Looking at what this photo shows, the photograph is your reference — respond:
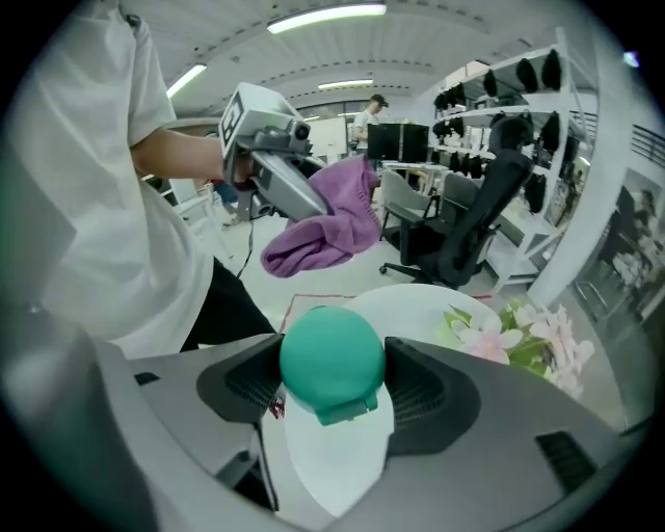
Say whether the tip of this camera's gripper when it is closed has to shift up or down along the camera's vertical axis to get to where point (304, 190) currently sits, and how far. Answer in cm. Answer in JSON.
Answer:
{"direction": "up", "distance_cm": 11.0}

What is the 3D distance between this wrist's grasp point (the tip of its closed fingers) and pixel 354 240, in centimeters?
7.7

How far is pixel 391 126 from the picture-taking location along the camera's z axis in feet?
4.978

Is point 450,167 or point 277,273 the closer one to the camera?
point 277,273

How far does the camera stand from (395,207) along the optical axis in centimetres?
77.6

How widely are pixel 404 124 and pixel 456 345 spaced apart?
2.294 meters

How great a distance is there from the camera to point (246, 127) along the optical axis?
0.121m

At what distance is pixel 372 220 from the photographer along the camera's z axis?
0.406 ft

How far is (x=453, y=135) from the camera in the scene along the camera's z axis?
55.23 inches

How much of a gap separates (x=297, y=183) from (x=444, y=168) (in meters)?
2.573

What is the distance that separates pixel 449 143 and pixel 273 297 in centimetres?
286.5

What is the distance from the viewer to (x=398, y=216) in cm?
72.0

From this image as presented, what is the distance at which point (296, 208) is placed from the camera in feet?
0.420

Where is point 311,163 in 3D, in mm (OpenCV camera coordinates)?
(-27, -116, 172)

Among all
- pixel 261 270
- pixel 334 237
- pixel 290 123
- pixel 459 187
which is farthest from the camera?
pixel 261 270

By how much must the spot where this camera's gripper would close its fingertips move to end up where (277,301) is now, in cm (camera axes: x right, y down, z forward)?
(-48.8, 31.6, 122.1)

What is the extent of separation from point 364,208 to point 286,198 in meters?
0.067

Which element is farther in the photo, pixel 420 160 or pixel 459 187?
pixel 420 160

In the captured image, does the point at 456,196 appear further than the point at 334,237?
Yes

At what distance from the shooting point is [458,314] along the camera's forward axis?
0.189m

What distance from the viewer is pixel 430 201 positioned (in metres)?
1.039

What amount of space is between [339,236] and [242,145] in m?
0.133

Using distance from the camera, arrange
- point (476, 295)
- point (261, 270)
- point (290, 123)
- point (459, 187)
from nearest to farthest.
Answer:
point (290, 123) < point (459, 187) < point (476, 295) < point (261, 270)

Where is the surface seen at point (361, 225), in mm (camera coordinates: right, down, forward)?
(22, -28, 126)

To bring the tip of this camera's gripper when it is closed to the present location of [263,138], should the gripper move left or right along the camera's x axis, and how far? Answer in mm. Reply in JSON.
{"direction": "left", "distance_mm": 65}

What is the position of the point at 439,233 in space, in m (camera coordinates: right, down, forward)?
(0.681, -0.175, 0.907)

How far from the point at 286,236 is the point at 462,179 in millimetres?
1241
